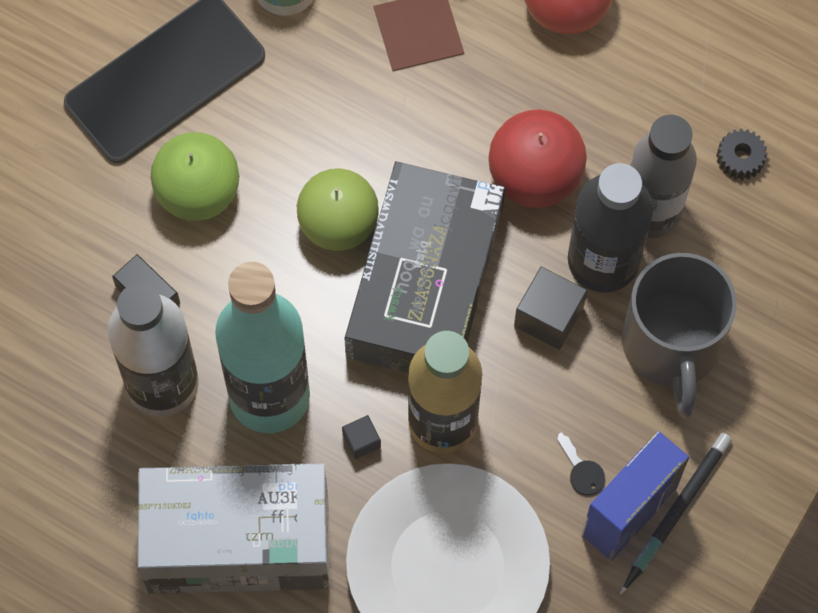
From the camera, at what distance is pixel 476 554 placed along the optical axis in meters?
1.716

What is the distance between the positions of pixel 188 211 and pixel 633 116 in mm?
352

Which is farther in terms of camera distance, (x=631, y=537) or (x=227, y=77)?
(x=227, y=77)

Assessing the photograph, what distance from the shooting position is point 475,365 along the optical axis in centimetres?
164.5

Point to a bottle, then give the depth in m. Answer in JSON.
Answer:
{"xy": [444, 393], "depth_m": 1.635}

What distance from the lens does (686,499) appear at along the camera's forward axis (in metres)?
1.725

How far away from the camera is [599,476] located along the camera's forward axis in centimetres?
173.7

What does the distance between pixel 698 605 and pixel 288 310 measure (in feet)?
1.213

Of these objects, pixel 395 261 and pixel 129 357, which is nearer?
pixel 129 357

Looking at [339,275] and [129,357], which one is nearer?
[129,357]

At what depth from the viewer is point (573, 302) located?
1746 mm

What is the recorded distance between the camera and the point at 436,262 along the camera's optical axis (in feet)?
5.742

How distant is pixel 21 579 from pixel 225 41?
0.446 meters

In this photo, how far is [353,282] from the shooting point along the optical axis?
179.3 centimetres

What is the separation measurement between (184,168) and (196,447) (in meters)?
0.205

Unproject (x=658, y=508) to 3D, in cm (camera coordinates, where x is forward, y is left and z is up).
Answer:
(172.8, -18.1, -14.7)

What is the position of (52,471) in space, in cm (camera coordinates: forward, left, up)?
(174.1, 26.0, -12.0)

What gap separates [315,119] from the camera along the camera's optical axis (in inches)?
72.42
